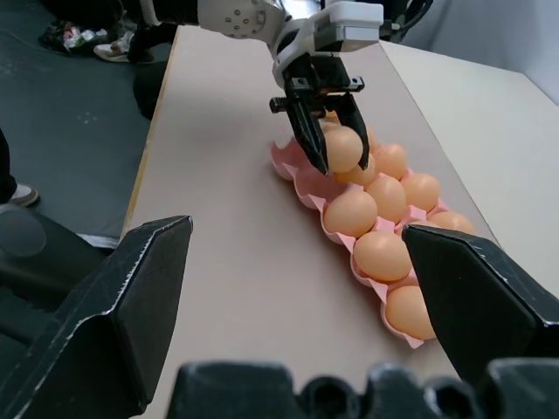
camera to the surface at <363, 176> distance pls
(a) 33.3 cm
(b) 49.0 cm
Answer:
a
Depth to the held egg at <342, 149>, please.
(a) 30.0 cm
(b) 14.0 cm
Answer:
a
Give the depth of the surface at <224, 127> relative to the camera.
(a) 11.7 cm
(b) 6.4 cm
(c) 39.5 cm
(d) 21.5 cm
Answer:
c
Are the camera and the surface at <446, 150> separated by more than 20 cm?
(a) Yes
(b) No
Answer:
a
